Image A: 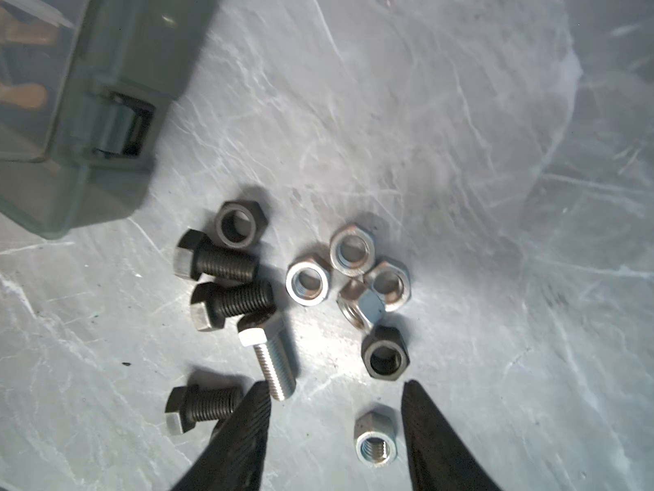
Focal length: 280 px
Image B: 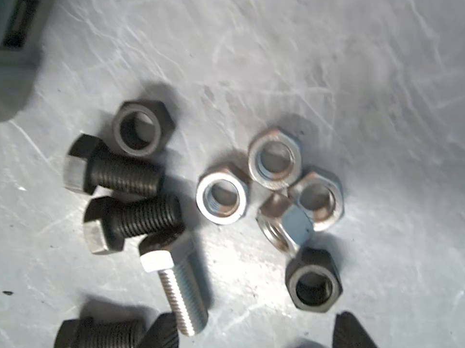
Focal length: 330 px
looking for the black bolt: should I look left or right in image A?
left
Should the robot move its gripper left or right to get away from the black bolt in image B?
right
